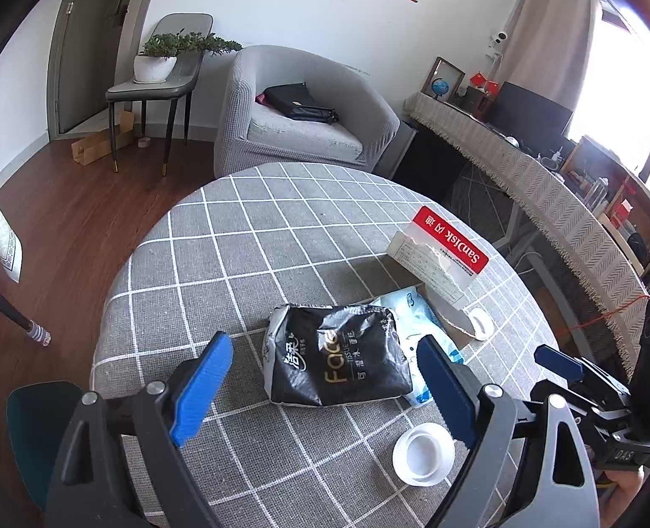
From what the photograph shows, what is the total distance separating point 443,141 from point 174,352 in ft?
5.41

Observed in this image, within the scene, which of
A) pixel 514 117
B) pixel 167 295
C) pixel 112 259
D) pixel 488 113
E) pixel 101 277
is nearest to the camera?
pixel 167 295

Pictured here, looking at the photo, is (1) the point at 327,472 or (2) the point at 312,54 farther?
(2) the point at 312,54

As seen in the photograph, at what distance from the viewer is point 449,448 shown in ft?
0.40

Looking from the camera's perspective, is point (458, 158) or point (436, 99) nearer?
point (436, 99)

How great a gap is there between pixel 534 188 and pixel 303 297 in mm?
951

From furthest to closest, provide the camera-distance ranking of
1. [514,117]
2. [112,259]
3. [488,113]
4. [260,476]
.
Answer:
[488,113] → [514,117] → [112,259] → [260,476]

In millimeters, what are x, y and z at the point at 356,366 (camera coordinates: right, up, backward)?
(15, -48, -115)

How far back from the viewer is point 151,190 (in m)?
0.92

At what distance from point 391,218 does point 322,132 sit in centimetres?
81.7

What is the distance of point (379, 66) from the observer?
3.886 feet

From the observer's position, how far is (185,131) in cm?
121.2

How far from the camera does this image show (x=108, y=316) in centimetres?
10.9

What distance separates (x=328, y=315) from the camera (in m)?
0.14

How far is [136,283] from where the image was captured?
0.422 feet

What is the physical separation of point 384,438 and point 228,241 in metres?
0.17

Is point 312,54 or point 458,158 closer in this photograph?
point 312,54

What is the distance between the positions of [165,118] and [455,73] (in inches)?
73.72

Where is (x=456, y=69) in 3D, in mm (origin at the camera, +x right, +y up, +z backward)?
(870, 1275, -1171)

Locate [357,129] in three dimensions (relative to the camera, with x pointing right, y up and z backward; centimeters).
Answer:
(14.6, 60.6, -105.0)

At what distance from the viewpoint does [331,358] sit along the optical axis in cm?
11.7

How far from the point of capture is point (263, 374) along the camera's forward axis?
0.11 m

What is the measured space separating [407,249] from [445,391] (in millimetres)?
118
